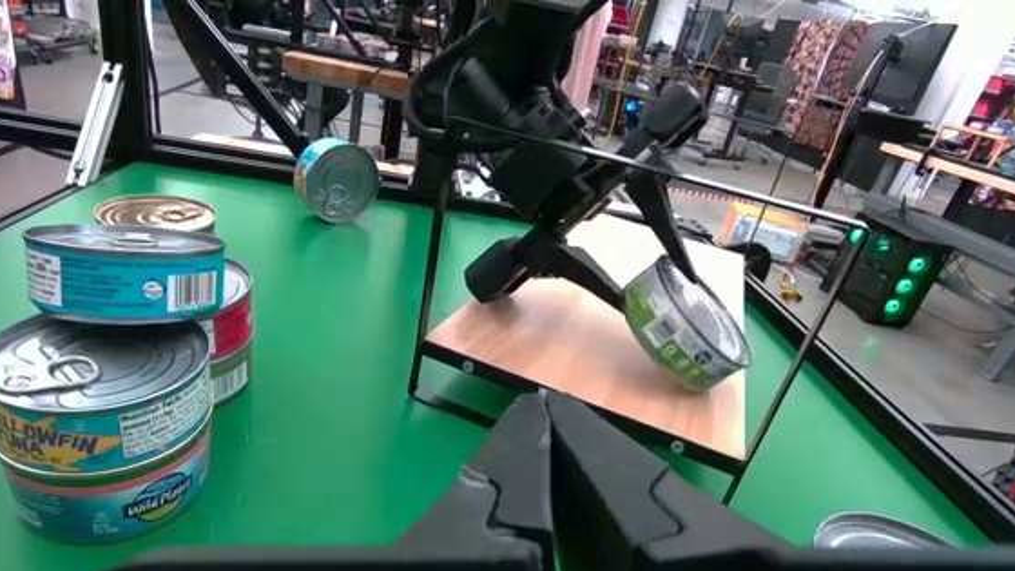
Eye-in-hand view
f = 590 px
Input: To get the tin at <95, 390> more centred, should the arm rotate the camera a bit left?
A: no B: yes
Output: B
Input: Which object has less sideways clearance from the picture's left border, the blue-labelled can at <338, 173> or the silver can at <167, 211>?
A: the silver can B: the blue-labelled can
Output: A
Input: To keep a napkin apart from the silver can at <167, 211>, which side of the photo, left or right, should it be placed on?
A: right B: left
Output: A
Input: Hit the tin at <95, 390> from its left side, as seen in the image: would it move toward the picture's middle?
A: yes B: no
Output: A
